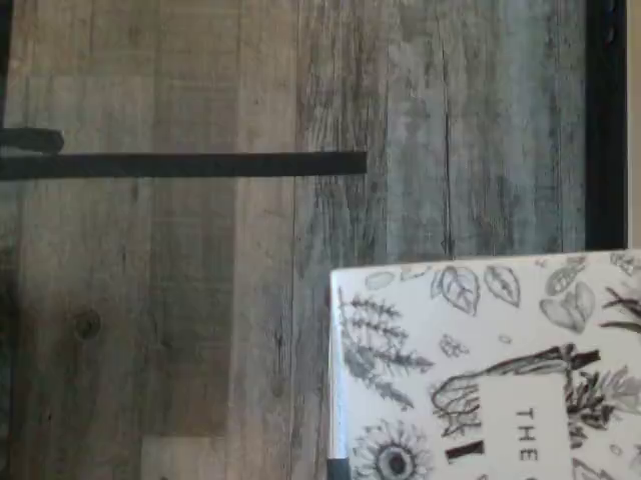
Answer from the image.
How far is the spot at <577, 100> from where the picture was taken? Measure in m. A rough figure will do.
0.48 meters

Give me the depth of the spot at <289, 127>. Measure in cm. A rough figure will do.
48 centimeters

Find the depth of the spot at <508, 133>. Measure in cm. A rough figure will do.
47 centimeters

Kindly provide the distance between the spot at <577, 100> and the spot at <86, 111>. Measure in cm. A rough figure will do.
39 centimeters

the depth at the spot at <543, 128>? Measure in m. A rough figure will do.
0.47 meters

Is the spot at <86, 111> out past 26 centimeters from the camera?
yes

